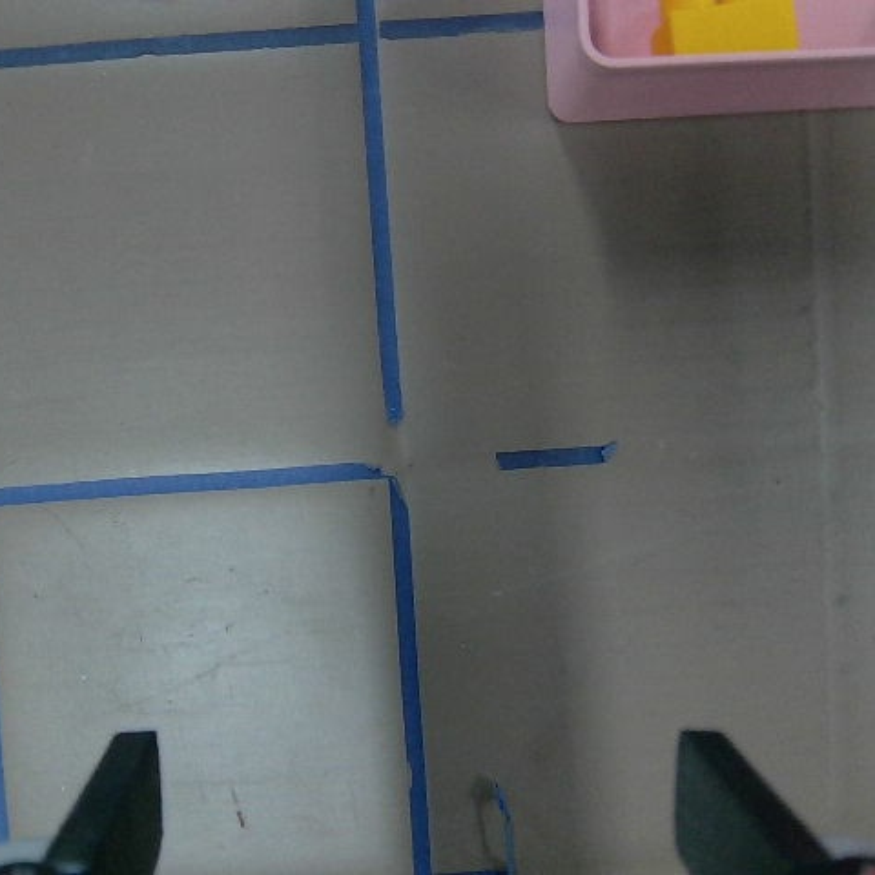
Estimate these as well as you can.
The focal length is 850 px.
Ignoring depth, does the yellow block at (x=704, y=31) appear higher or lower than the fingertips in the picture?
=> Higher.
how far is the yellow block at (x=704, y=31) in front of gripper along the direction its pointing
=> Roughly 30.6 cm.
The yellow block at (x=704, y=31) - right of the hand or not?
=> Yes
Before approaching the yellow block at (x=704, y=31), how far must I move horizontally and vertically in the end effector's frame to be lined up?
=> Right 16.4 cm and up 23.6 cm.
